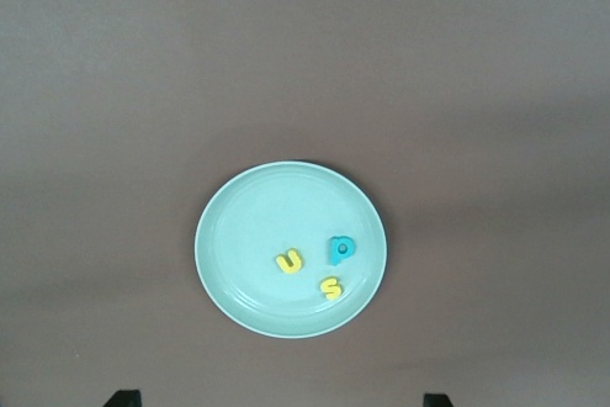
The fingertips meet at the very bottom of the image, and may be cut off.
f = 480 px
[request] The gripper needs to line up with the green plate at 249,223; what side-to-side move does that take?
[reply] 5.8 cm to the left
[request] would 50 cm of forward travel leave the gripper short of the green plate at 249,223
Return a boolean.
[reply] false
